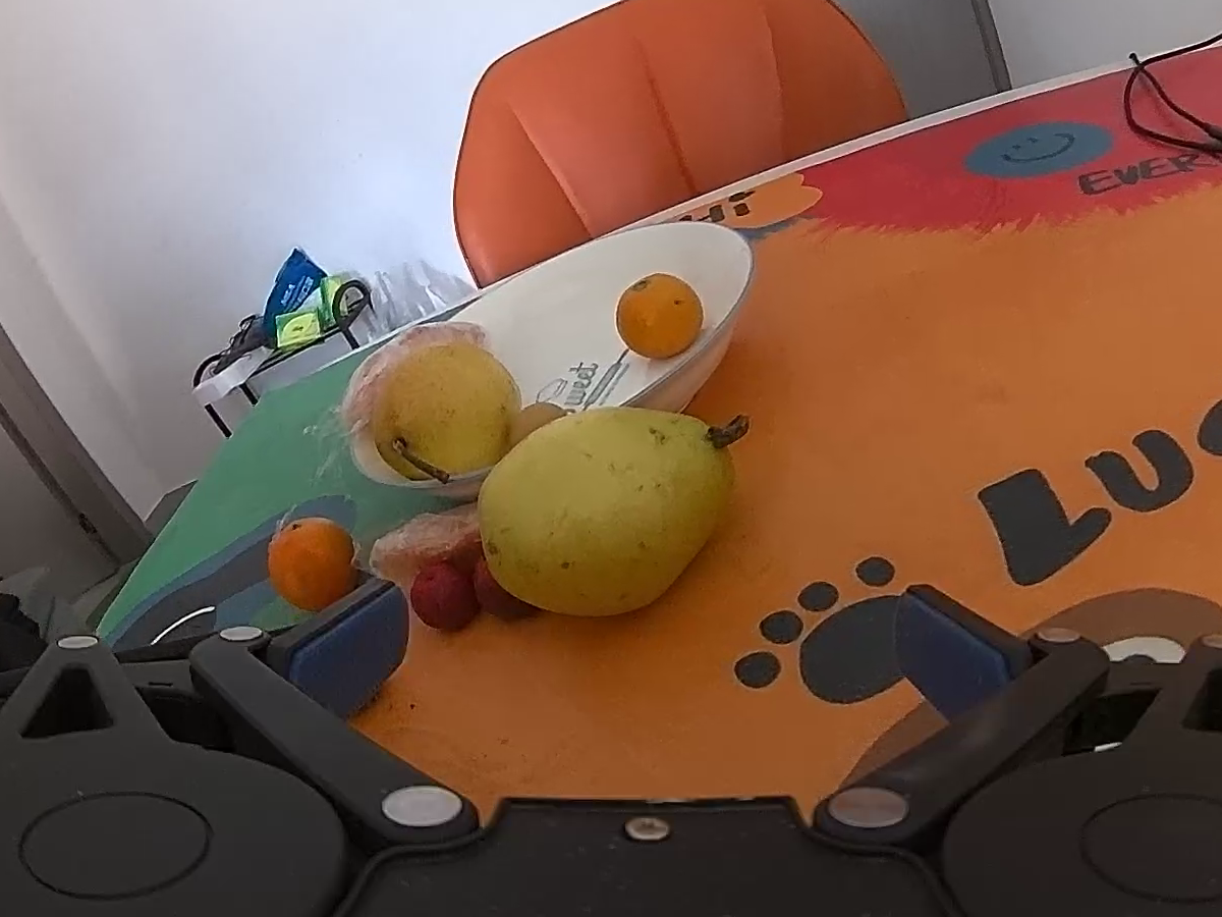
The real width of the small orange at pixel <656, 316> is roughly 1.5 inches.
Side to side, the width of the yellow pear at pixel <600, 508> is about 2.7 inches.
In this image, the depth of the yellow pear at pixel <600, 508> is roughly 7.9 inches.
